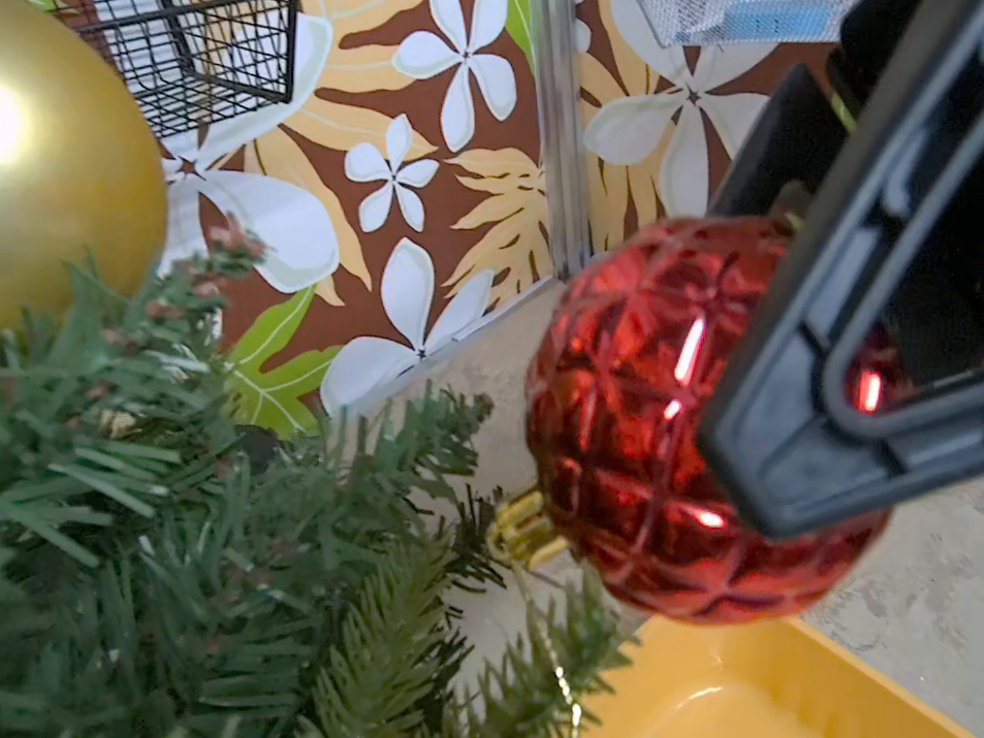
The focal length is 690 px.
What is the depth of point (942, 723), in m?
0.304
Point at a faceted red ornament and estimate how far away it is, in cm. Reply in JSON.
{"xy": [634, 424], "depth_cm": 9.5}
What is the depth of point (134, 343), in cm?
10.0
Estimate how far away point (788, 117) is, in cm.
12.4
